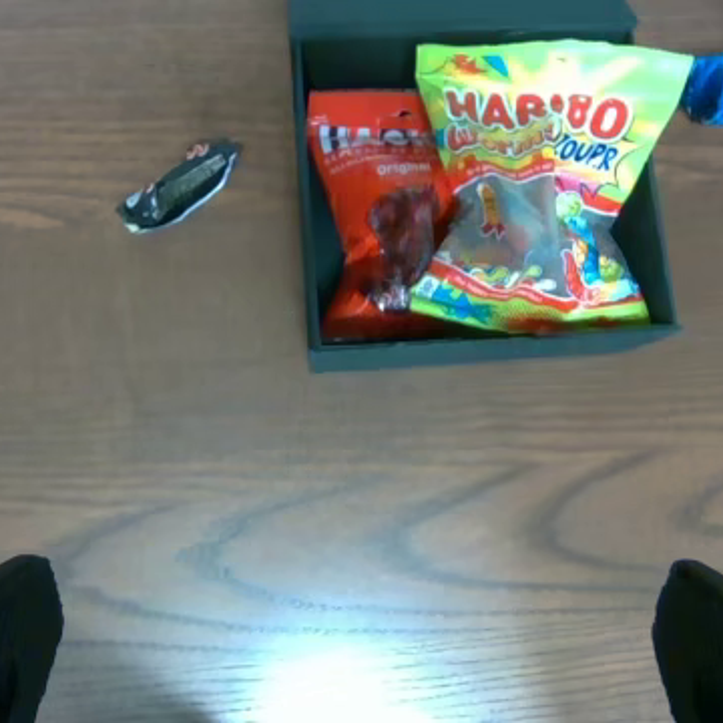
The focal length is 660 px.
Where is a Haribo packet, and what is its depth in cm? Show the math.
Location: (551, 111)
Opposite edges: (549, 332), (554, 43)
Span in pixels = √((554 − 549)² + (332 − 43)²) = 289 px
Actual span ≈ 15.5 cm
Distance = focal length × actual span / span in pixels = 660 × 15.5 / 289 = 35.4 cm
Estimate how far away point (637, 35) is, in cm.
46.1
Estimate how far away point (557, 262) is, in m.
0.35
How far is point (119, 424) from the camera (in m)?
0.40
